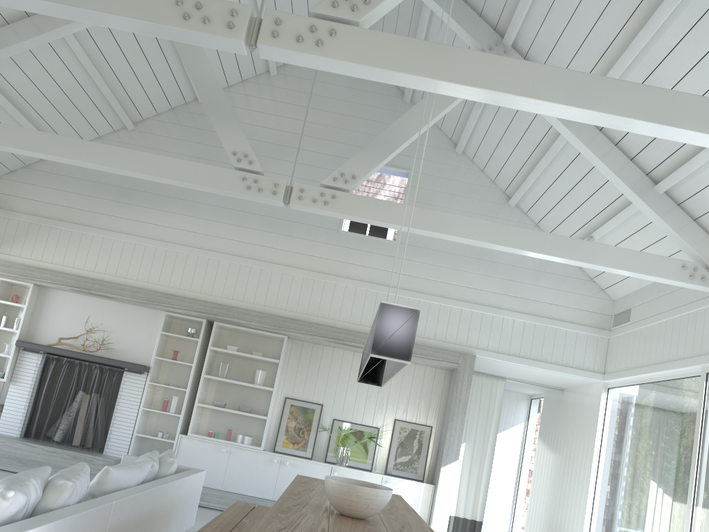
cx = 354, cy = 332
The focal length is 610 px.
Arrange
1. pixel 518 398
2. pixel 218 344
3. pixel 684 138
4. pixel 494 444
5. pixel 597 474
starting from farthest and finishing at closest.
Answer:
pixel 518 398 > pixel 494 444 > pixel 218 344 > pixel 597 474 > pixel 684 138

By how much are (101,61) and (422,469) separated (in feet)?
19.7

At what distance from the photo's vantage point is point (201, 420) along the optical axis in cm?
790

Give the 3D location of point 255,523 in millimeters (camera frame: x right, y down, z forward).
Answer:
(-685, 1320, 4235)

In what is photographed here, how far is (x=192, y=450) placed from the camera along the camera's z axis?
24.4 feet

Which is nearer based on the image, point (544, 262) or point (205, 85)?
point (205, 85)

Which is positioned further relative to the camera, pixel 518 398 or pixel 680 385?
pixel 518 398

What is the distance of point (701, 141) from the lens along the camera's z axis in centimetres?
326

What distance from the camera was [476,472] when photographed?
8.70m

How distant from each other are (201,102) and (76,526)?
6.49 metres

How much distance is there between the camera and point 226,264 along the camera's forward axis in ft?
25.3

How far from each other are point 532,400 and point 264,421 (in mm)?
5068

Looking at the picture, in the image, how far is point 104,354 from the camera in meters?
7.61

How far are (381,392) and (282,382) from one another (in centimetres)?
129

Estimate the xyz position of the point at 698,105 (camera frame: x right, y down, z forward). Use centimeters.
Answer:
(181, -119, 321)

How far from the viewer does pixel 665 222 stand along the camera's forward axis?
555 cm

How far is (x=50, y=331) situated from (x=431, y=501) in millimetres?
5177

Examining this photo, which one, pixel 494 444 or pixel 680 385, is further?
pixel 494 444

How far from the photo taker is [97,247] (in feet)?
25.3

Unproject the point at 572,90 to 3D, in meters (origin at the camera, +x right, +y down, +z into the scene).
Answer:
(1.14, -1.27, 3.20)

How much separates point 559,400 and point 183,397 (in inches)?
212

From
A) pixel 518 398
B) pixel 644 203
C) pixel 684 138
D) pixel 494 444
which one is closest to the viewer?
pixel 684 138

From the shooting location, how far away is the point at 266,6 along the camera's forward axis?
6.96 meters
